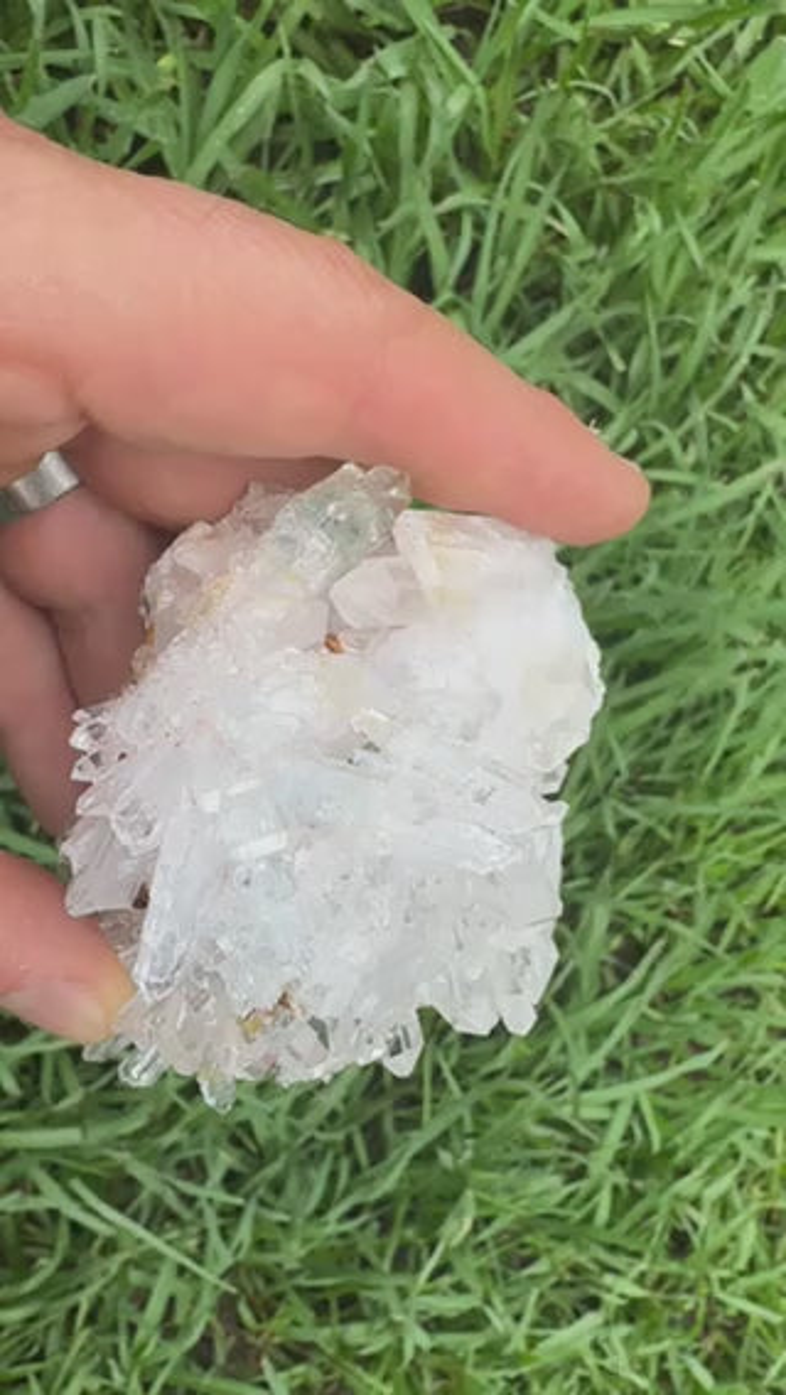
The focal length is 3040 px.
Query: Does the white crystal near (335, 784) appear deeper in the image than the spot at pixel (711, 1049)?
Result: no
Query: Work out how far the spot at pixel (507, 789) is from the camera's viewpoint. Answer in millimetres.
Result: Its depth is about 385 mm.
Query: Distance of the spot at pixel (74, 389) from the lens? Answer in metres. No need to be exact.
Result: The spot at pixel (74, 389) sits about 0.40 m away.
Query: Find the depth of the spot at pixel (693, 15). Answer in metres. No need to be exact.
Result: The spot at pixel (693, 15) sits about 0.47 m away.
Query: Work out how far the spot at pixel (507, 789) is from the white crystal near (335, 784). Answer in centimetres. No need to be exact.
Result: My estimate is 2 cm.
